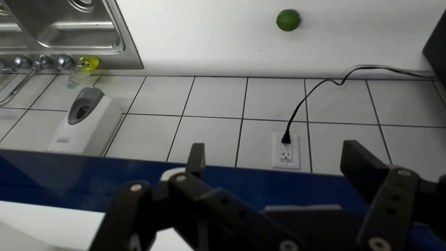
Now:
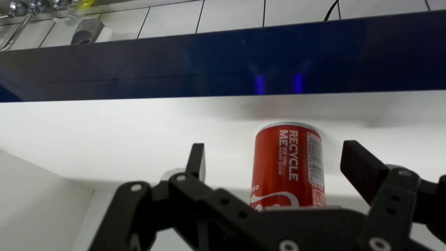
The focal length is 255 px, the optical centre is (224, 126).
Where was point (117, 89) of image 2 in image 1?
hidden
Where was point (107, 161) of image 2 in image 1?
hidden
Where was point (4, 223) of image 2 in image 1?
out of view
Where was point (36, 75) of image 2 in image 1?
[61, 181]
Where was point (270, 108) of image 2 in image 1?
hidden
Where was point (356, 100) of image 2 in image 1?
hidden
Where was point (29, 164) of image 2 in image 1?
[23, 234]
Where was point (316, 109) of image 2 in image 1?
hidden
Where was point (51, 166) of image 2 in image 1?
[43, 237]
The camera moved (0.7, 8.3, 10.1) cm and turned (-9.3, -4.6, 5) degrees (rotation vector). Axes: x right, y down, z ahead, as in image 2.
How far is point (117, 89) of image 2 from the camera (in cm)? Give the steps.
Match in image 1: hidden, so can't triangulate
Depth ≈ 21.4 cm
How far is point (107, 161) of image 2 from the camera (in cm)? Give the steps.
Match in image 1: hidden, so can't triangulate
Depth ≈ 35.6 cm
